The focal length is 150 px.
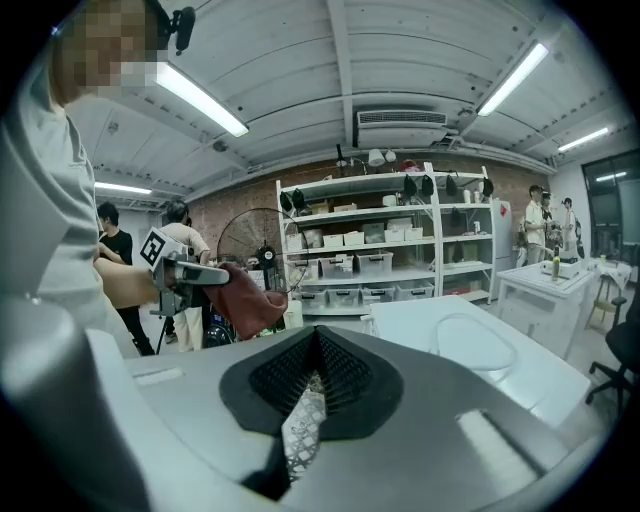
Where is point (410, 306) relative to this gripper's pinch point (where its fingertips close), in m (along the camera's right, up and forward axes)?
(0.264, -0.093, 0.264)

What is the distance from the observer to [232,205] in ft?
9.354

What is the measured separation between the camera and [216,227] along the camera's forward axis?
2.954 metres

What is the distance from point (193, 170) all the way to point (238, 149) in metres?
1.216

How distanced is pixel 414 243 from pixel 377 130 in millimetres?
1635

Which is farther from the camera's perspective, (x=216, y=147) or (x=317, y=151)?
(x=317, y=151)

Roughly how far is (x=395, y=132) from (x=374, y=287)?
221.5cm

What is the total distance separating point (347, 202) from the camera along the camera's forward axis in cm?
229.7

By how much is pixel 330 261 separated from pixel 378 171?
4.450ft

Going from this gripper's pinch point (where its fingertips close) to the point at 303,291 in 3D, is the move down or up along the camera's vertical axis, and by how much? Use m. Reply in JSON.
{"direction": "down", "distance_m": 0.452}

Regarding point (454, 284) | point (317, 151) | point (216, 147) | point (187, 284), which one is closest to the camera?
point (187, 284)

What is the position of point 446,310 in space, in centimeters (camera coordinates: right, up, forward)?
(32.3, -14.2, 30.0)

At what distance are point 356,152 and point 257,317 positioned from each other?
2763 mm

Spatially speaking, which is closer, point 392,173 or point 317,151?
point 392,173

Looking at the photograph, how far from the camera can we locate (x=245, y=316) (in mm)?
234

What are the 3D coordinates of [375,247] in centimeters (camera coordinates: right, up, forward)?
(68.7, 7.7, 174.4)

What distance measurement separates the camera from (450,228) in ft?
5.533

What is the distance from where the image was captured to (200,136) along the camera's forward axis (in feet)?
4.894

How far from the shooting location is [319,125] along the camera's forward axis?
1.913 meters

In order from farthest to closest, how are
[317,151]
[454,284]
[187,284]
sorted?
1. [317,151]
2. [454,284]
3. [187,284]

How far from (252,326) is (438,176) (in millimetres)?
2361

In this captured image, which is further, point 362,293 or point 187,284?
point 362,293

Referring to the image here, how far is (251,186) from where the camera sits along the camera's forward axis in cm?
275.0

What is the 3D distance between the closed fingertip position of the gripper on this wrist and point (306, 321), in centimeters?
208.3

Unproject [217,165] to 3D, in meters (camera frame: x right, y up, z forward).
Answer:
(-2.023, 1.782, 2.460)

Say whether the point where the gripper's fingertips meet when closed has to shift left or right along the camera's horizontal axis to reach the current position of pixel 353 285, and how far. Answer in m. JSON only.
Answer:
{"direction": "right", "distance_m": 0.465}

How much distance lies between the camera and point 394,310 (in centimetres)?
35.9
